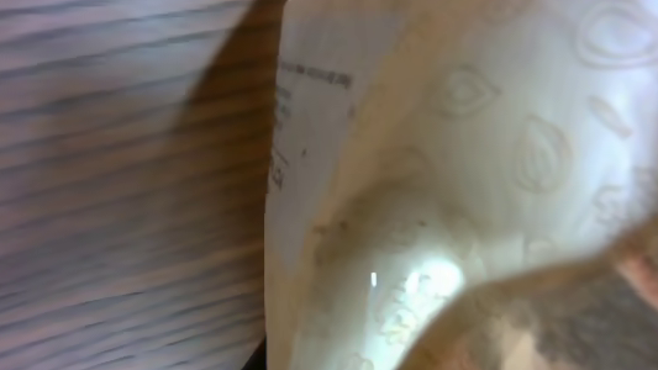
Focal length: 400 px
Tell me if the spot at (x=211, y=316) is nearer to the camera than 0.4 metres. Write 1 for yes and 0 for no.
1

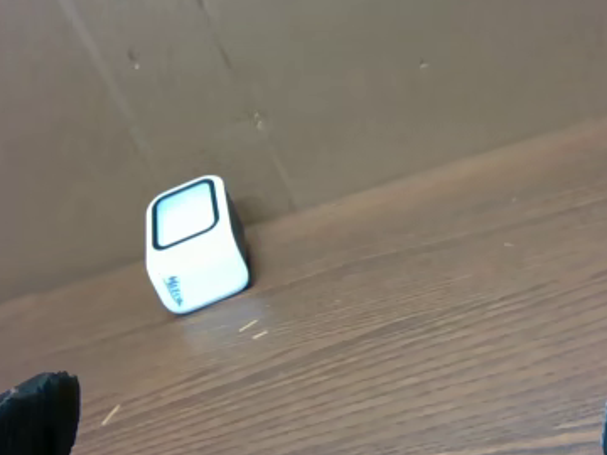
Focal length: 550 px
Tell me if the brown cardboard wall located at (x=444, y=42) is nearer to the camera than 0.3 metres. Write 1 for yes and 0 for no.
0

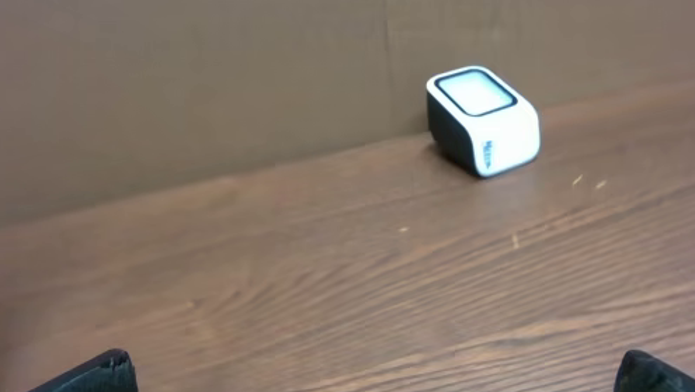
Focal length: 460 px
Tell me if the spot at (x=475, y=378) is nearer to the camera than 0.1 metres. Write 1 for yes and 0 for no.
0

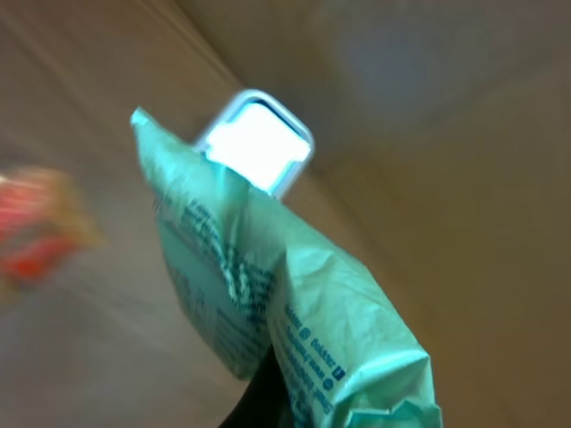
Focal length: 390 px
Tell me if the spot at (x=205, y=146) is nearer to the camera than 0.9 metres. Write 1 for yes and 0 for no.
1

